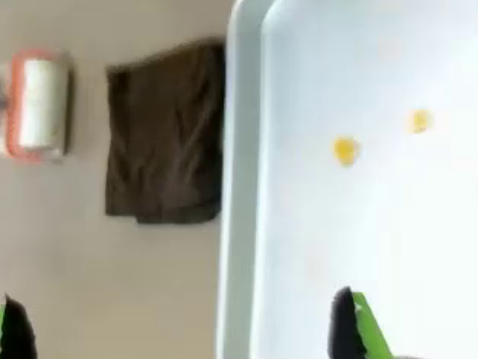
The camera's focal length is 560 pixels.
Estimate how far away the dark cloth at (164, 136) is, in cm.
52.4
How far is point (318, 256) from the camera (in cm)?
39.3
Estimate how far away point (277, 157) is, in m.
0.427
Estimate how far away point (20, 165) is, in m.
0.741
